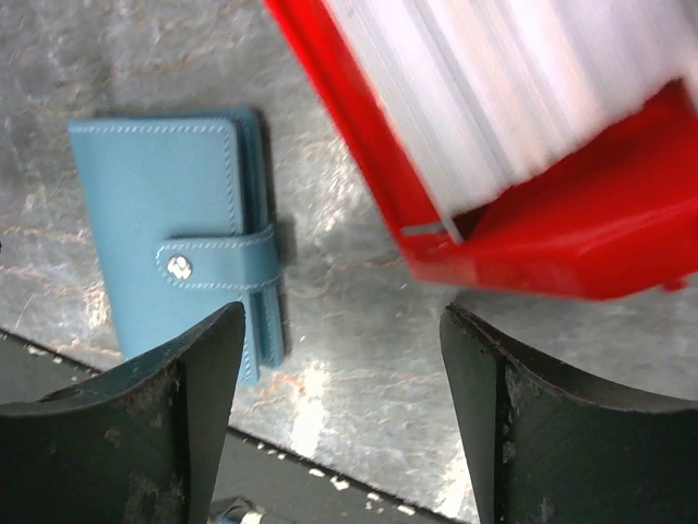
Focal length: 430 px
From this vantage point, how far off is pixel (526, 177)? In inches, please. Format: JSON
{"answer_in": 3.2}
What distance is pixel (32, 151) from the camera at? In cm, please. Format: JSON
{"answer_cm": 19.4}
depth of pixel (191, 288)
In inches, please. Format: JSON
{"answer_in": 6.4}
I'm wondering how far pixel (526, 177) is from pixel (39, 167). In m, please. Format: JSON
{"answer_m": 0.212}
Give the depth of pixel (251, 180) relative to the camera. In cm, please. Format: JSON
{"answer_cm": 15.2}
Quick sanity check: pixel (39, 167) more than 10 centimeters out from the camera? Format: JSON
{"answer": true}
